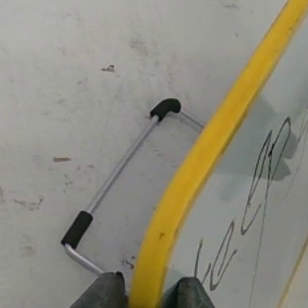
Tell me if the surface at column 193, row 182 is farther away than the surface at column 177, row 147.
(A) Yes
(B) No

(B) No

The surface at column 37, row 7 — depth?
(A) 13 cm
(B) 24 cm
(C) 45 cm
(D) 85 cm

(C) 45 cm

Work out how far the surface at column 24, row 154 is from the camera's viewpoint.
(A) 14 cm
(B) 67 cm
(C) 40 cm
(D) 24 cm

(C) 40 cm

